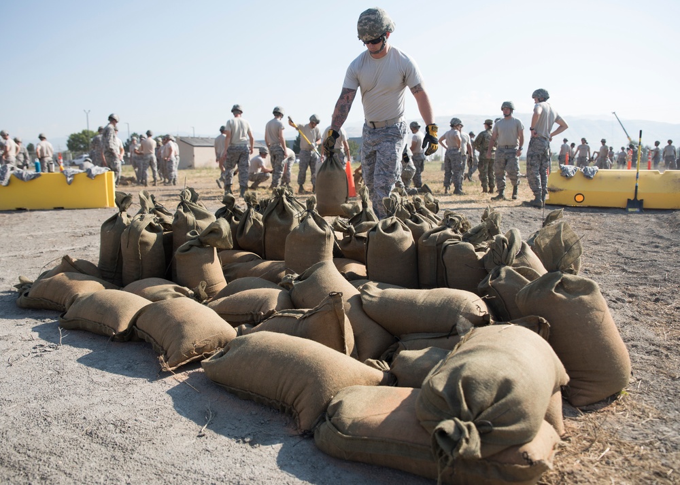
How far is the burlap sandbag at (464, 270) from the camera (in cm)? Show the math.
Edges: (464, 241), (464, 290)
Actual size ≈ 30.3 cm
Apparent size = 290 − 241 = 49 px
Focal length ≈ 540 px
Distance = focal length × actual size ÷ apparent size = 540 × 30.3 ÷ 49 = 333.9 cm
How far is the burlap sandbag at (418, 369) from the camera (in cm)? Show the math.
Edges: (432, 346), (398, 386)
Actual size ≈ 24.0 cm
Apparent size = √((432 − 398)² + (386 − 346)²) = 52 px
Distance = focal length × actual size ÷ apparent size = 540 × 24.0 ÷ 52 = 249.2 cm
